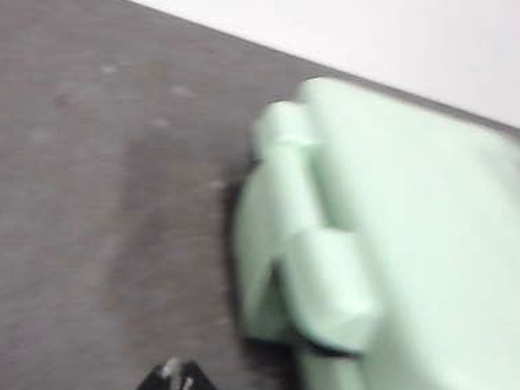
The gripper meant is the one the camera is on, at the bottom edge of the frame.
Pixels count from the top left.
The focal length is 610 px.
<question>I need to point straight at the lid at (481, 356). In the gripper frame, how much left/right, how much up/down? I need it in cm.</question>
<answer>Move the gripper 10.5 cm to the right and 4.3 cm down.</answer>
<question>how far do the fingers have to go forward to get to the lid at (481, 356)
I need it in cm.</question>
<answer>8.1 cm more.</answer>
